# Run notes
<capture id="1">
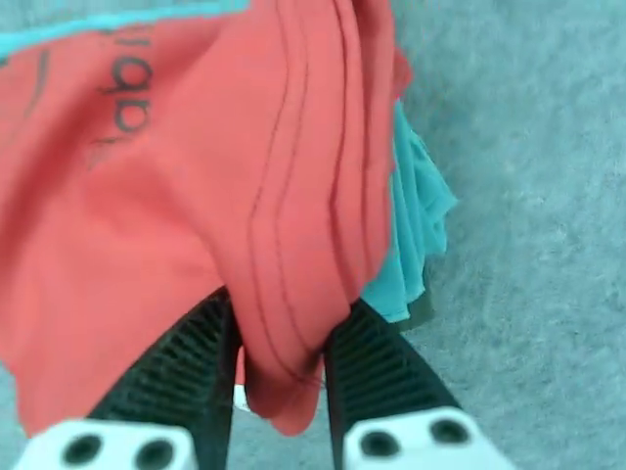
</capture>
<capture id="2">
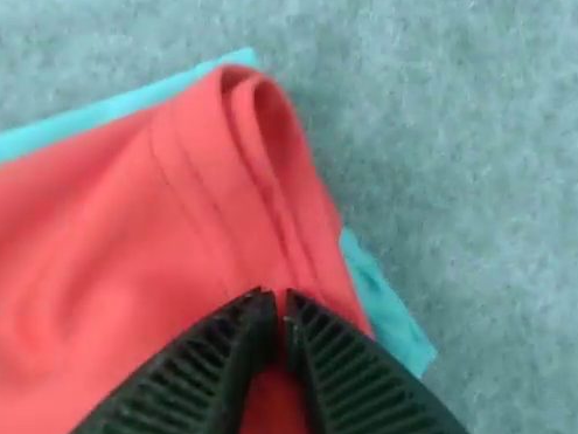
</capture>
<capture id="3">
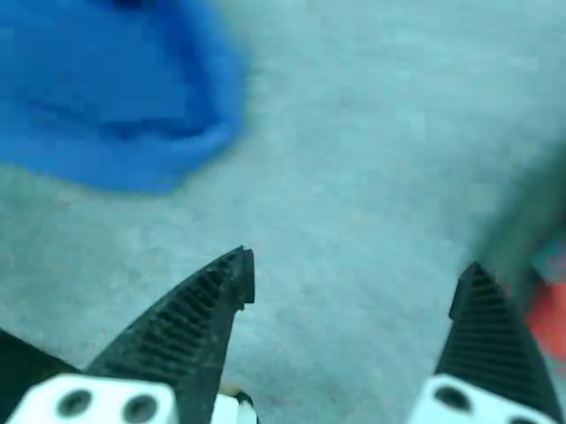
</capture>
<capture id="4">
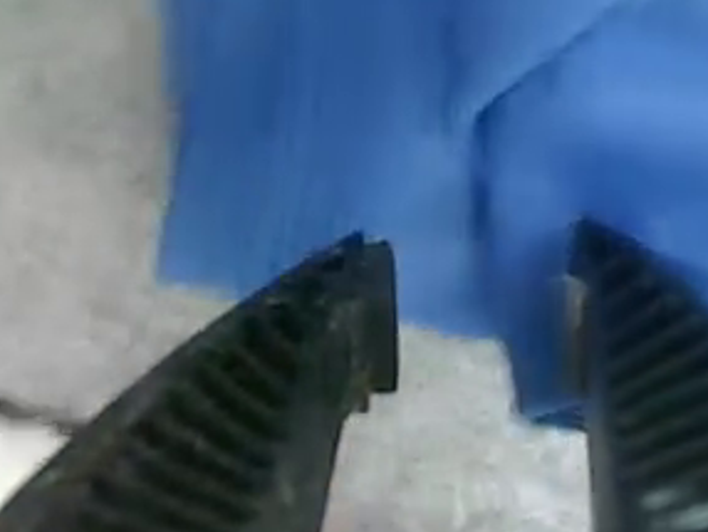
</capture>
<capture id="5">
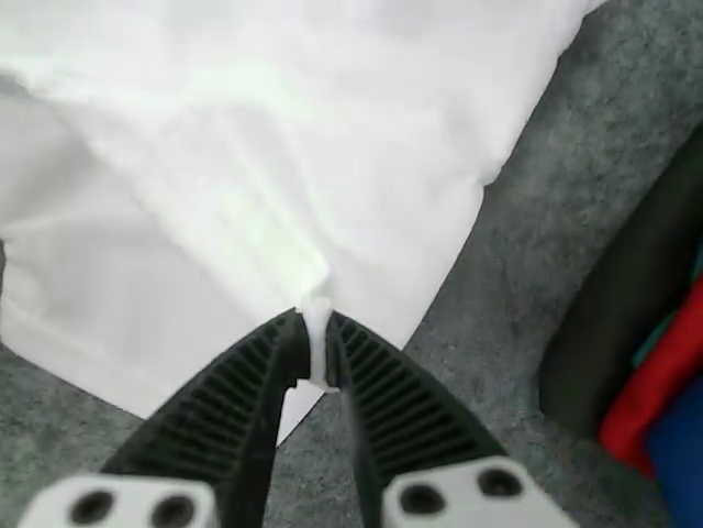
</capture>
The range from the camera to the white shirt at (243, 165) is 16.9 cm.
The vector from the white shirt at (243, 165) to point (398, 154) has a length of 5.3 cm.
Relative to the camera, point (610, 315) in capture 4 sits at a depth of 11.5 cm.
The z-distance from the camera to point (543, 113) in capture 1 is 21.7 cm.
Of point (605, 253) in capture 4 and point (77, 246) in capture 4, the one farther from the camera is point (77, 246) in capture 4.
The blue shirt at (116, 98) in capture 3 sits 20.0 cm from the camera.
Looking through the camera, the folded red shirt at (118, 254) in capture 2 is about 13.8 cm away.
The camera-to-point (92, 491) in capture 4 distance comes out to 9.6 cm.
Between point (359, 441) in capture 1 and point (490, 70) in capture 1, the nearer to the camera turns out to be point (359, 441) in capture 1.
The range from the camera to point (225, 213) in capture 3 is 22.2 cm.
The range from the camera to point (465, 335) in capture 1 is 22.9 cm.
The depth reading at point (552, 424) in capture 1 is 24.1 cm.
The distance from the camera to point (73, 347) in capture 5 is 18.3 cm.
